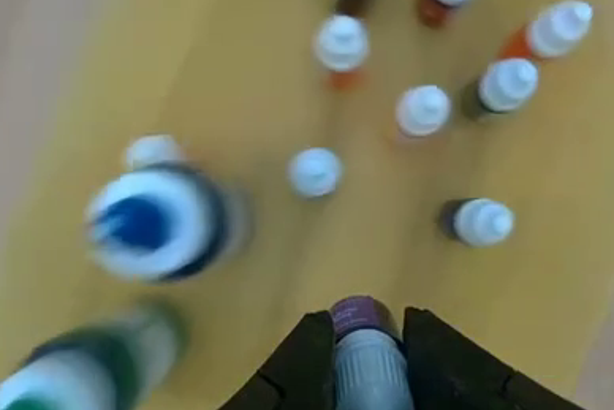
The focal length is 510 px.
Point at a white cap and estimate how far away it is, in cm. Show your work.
Location: (557, 30)
Endpoints: (544, 11), (577, 43)
Size in the image = sqrt((577 - 544)**2 + (43 - 11)**2) = 46 px
Actual size ~ 1.7 cm
Depth = focal length * actual size / size in the image = 510 * 1.7 / 46 = 18.8 cm
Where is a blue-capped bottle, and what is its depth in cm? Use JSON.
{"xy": [168, 219], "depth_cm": 13.8}
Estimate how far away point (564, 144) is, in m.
0.24
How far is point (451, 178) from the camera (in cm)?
23.6
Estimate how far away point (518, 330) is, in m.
0.23
